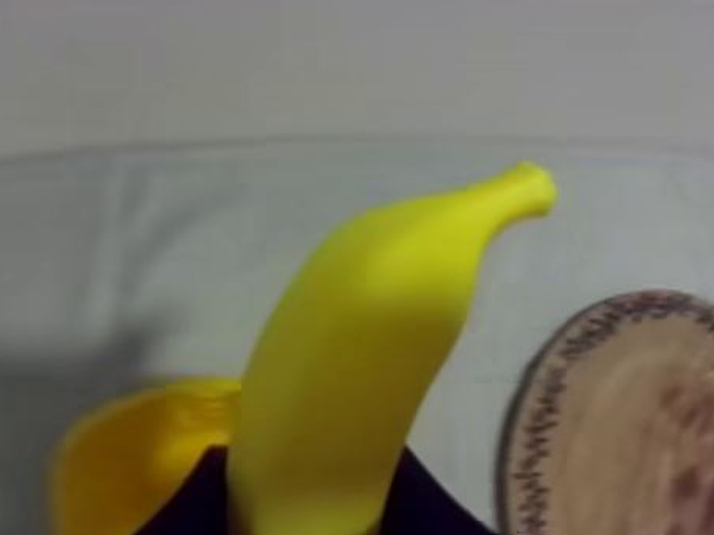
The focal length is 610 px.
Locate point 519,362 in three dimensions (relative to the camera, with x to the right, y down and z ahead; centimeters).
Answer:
(13.0, 7.4, 46.8)

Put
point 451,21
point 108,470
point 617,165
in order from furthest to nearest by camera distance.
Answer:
1. point 617,165
2. point 451,21
3. point 108,470

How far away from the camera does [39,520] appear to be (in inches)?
15.38

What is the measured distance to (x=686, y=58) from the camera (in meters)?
0.438

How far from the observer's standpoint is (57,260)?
468mm

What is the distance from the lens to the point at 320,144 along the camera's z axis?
528mm

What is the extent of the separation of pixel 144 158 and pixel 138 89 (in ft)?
0.276

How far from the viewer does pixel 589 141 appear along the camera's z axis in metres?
0.544

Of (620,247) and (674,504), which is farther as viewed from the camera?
(620,247)

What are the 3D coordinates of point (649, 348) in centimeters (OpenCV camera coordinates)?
(25.2, 6.7, 47.3)

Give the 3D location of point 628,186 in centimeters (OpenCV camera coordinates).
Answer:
(26.3, -7.8, 53.9)

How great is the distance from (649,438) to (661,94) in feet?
0.973

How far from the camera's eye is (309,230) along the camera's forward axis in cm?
50.0

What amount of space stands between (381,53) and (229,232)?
0.192 meters

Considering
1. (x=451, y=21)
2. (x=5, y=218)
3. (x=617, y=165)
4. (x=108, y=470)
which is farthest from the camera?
(x=617, y=165)

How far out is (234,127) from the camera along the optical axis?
19.72 inches

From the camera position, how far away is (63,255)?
47.0 cm

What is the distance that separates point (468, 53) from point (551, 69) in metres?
0.075

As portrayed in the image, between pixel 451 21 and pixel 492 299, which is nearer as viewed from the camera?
pixel 451 21

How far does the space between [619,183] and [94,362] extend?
0.494 m

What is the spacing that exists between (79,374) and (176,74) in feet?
0.812

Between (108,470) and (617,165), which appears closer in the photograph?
(108,470)

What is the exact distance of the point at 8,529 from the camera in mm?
383
